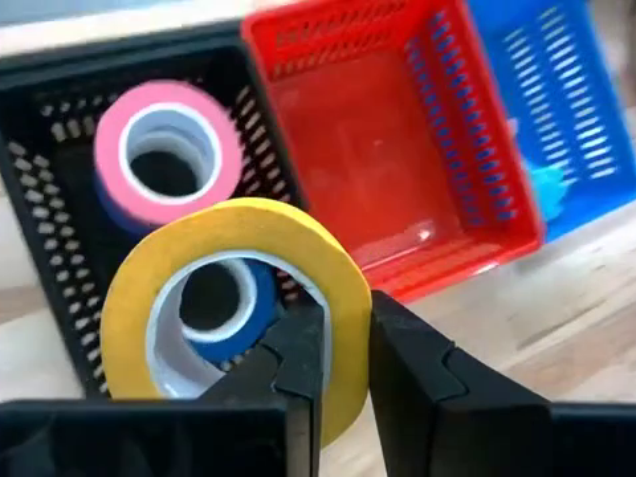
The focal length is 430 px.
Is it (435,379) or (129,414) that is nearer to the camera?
(129,414)

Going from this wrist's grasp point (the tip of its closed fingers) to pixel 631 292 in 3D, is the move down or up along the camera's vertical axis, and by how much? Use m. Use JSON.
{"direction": "down", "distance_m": 0.023}

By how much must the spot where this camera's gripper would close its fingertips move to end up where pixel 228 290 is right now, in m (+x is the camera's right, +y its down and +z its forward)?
(-0.051, 0.007, 0.107)

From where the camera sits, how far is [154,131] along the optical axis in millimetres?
196

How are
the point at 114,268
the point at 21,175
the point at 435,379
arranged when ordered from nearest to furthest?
the point at 435,379 → the point at 21,175 → the point at 114,268

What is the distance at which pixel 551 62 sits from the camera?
302 mm

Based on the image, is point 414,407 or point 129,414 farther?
point 414,407

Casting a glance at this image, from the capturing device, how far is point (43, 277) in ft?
0.519

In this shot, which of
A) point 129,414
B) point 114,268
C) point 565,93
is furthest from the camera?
point 565,93

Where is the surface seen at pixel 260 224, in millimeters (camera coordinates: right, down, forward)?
(-12, -3, 92)

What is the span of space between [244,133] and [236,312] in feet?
0.295

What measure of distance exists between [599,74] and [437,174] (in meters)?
0.121

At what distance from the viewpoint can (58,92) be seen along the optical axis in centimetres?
17.5

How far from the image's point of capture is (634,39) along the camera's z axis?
1.243ft

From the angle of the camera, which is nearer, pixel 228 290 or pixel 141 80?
pixel 141 80

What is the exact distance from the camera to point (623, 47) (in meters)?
0.381

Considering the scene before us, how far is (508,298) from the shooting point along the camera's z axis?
12.05 inches

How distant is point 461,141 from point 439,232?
0.193ft

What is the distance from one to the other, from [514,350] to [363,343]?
252 mm

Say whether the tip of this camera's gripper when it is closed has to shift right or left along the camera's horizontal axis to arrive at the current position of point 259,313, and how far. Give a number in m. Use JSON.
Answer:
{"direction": "left", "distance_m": 0.035}

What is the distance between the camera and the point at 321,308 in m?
0.093

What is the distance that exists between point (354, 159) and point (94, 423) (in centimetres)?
24.7

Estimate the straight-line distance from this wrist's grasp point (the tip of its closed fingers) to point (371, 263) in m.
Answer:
0.158

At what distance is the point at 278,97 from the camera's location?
255mm

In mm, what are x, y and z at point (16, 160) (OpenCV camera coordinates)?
(-119, -31, 164)

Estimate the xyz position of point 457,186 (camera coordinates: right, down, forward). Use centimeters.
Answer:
(8.7, -3.2, 27.0)

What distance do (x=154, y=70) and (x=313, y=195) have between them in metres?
0.110
